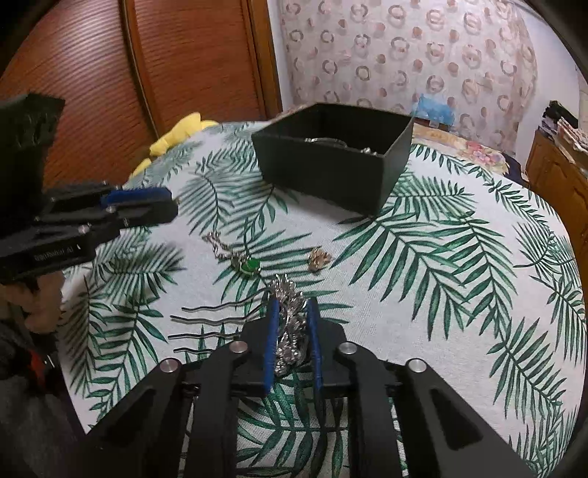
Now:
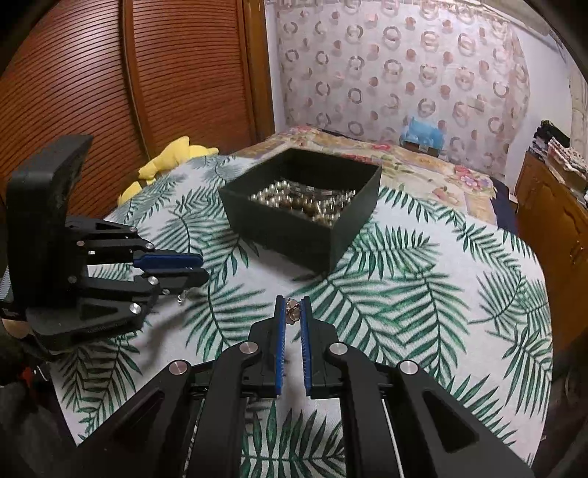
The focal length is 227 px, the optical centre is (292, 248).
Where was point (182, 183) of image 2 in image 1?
[200, 148]
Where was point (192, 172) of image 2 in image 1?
[209, 138]
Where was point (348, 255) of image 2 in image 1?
[392, 199]
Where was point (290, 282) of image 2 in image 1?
[338, 225]
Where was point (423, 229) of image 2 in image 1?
[457, 180]
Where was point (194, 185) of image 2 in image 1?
[214, 148]
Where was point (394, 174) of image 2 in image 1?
hidden
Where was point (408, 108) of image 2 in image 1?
[416, 85]
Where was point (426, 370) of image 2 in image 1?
[487, 309]
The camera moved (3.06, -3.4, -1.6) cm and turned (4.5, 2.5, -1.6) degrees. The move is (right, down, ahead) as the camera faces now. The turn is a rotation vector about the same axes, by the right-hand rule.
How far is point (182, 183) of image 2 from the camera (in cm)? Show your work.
In image 1: (200, 148)
Lens distortion: too large to triangulate
Estimated depth ≈ 37.3 cm
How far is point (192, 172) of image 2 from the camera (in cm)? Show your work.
In image 1: (209, 138)
Lens distortion: too large to triangulate
Estimated depth ≈ 40.6 cm
